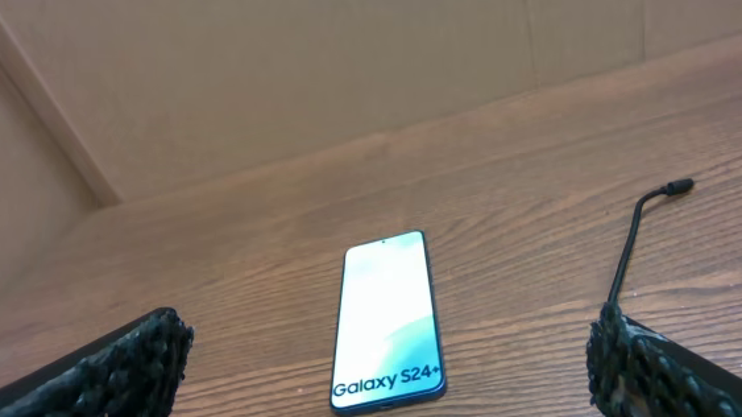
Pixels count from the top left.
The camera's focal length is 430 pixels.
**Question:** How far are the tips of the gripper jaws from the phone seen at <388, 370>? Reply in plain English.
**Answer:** 0.199 m away.

